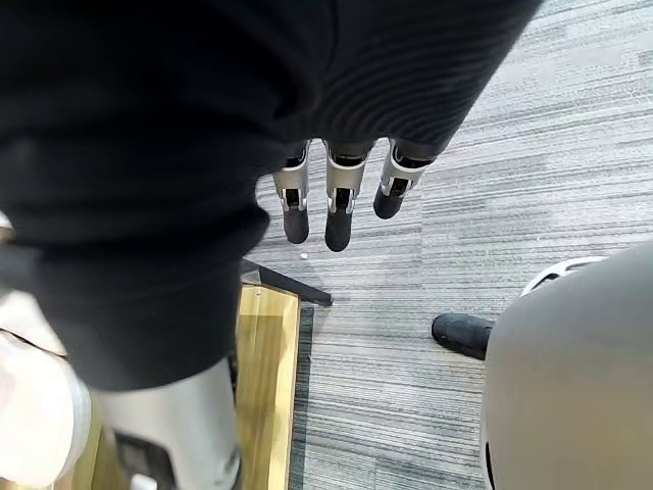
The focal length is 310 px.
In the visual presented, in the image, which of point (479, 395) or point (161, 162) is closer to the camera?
point (161, 162)

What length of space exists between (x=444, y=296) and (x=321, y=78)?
563 millimetres

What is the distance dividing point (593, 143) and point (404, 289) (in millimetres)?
398

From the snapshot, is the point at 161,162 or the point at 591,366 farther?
the point at 591,366

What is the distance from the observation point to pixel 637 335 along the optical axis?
10.8 cm

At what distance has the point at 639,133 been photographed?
0.488 metres

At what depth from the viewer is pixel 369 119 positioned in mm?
68

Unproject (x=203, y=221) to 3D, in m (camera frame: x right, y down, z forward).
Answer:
(-0.018, -0.006, 0.049)

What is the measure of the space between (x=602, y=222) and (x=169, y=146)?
0.649 m

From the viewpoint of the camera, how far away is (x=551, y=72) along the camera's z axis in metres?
0.565

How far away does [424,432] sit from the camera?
52.4 cm

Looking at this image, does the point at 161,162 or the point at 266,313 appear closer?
the point at 161,162

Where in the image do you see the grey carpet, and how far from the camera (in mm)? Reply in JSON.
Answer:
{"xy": [491, 153], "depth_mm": 579}

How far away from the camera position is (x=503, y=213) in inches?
21.56

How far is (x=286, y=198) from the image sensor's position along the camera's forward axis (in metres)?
0.138

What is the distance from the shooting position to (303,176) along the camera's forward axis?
0.405 feet

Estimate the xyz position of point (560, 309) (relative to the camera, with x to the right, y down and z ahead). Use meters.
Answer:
(0.114, 0.024, 0.145)

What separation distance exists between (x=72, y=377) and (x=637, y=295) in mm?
325
